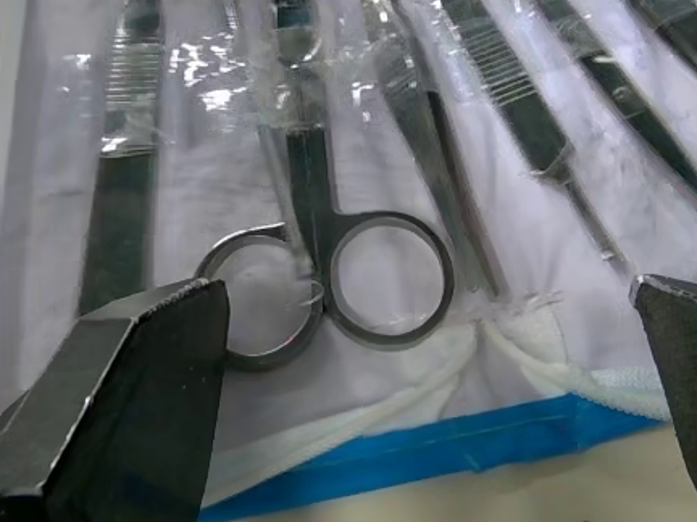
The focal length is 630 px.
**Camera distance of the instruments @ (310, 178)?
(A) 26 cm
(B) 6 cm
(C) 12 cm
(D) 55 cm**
(C) 12 cm

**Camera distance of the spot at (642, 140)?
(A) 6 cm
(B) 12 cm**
(B) 12 cm

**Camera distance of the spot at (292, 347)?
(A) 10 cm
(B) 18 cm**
(A) 10 cm

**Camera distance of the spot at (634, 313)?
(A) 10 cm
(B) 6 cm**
(A) 10 cm

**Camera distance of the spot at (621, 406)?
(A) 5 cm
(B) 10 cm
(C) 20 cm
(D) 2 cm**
(B) 10 cm

